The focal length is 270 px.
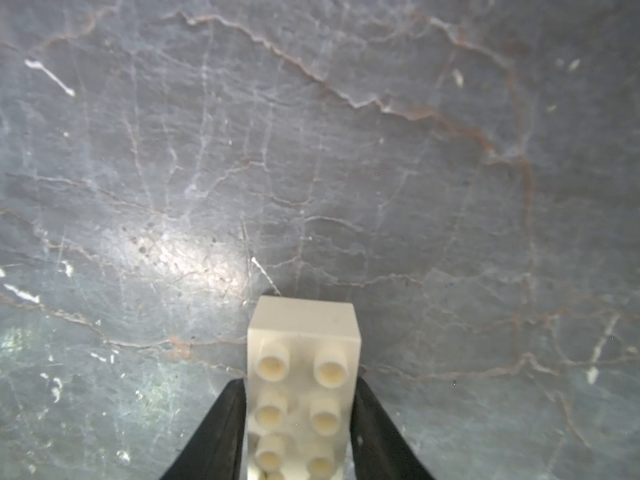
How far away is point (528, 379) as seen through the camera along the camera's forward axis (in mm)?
102

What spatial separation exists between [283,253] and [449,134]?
2.30 inches

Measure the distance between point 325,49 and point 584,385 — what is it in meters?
0.135

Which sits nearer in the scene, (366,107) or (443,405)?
(366,107)

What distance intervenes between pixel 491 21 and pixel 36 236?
151mm

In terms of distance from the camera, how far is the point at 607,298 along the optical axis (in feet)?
0.307

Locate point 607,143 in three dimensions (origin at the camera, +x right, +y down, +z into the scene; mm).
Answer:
(78, -25, 81)

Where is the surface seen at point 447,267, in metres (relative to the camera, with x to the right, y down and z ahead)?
(0.040, 0.008, 0.090)

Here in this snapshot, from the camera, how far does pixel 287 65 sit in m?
0.073

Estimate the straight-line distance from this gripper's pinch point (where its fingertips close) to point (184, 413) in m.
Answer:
0.052

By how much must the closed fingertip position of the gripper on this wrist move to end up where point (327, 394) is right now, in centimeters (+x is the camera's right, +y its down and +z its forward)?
(1.0, -0.9, -1.6)

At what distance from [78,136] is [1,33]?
31 mm

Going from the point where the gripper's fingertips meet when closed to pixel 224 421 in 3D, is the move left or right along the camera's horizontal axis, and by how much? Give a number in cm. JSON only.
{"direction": "left", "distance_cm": 1.8}

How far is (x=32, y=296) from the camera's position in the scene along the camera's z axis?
0.299 ft

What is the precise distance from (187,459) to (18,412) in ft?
0.377

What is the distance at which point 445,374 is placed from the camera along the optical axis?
10.1cm

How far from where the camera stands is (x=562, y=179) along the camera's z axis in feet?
0.273

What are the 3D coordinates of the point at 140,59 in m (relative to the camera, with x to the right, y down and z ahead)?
(-0.051, -0.048, 0.072)

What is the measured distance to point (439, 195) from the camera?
8.4 cm

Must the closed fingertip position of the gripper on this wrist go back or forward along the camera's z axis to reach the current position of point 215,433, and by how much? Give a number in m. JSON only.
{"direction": "back", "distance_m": 0.028}

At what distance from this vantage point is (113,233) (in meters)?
0.085

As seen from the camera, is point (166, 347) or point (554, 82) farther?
point (166, 347)

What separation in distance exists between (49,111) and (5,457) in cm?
15.3

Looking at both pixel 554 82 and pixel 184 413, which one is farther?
pixel 184 413

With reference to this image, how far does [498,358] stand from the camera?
0.099m
